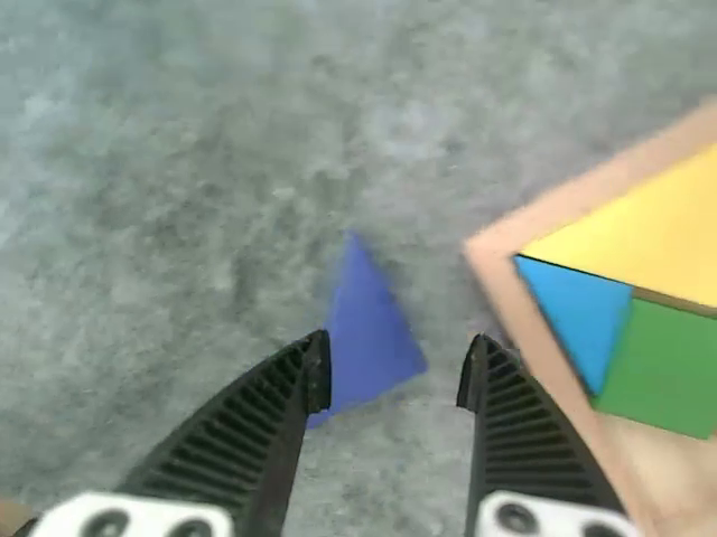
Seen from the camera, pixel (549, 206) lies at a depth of 15.0 cm.
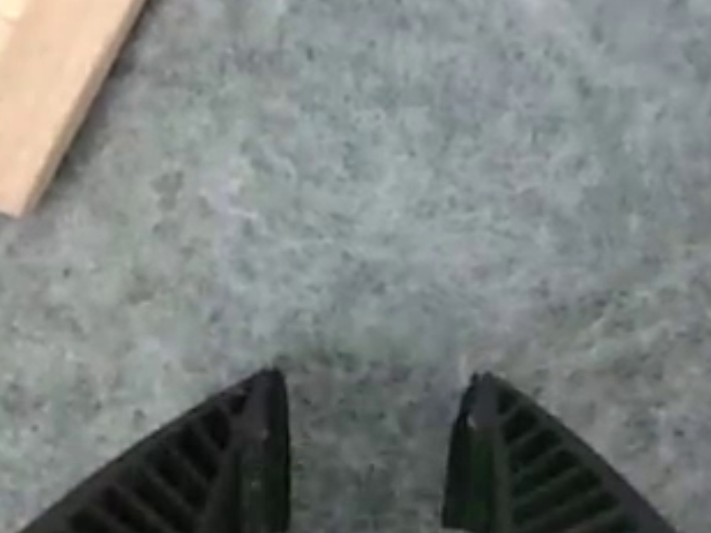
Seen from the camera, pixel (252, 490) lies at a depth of 11.2 cm.
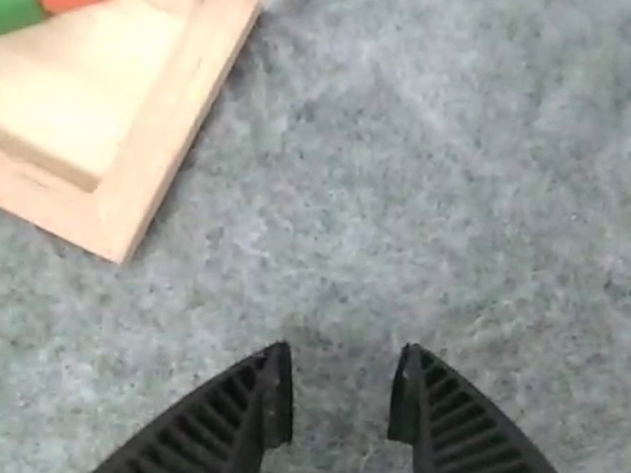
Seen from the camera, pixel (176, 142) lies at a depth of 12.6 cm.
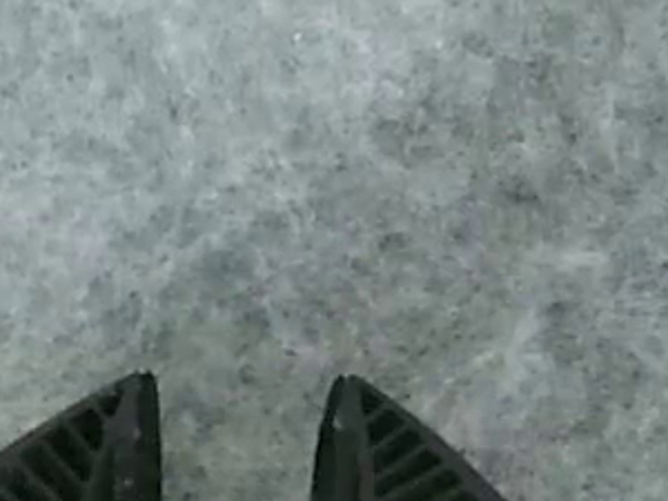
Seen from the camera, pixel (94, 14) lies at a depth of 13.7 cm.
